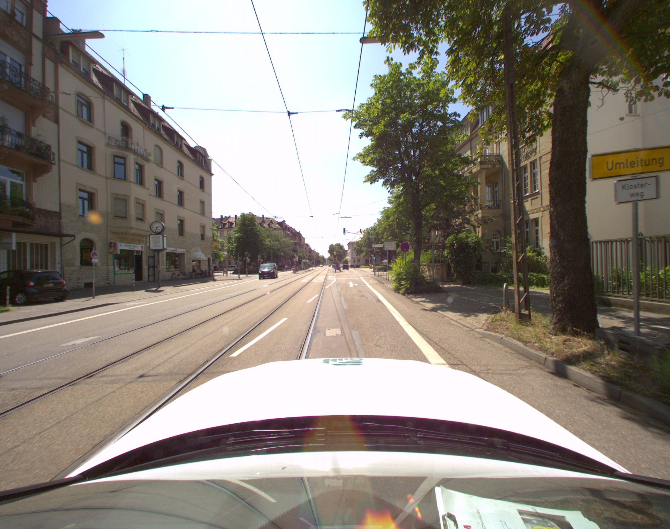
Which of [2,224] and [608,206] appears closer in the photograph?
[2,224]

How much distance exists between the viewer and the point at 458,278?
16.1 meters

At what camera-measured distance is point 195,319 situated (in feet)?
24.2

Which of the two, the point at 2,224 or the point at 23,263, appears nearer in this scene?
the point at 2,224

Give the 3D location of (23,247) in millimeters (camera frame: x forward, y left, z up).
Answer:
(14636, 18432, 876)

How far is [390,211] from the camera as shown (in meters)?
40.1

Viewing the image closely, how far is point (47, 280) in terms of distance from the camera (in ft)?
38.0

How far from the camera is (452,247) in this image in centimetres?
1585

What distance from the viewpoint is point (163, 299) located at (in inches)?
525

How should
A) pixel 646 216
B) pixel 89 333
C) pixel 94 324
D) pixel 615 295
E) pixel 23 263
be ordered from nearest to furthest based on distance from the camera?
pixel 89 333 < pixel 94 324 < pixel 615 295 < pixel 23 263 < pixel 646 216

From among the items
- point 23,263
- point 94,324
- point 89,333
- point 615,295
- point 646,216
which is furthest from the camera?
point 646,216

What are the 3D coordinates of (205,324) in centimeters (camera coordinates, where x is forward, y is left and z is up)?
(667, 358, -161)

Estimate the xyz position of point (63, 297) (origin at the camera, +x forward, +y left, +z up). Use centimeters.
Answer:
(1234, 1359, -167)

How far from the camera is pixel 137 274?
23.1 meters

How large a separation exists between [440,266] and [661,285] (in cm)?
1223

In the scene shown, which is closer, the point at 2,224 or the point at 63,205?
the point at 2,224

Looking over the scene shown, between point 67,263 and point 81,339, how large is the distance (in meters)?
16.7

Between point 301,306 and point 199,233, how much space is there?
102 ft

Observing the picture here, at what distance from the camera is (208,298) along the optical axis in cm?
1262

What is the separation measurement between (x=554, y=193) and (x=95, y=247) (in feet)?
87.1

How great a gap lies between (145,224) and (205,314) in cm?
1994

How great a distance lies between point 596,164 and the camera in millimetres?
3435

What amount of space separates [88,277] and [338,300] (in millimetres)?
19659
